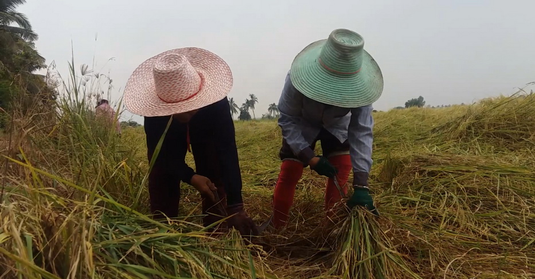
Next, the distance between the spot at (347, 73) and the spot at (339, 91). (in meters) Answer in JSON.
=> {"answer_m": 0.08}
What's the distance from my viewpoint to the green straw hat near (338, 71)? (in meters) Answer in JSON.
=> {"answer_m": 1.77}
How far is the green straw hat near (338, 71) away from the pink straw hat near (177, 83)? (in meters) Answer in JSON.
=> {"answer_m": 0.67}
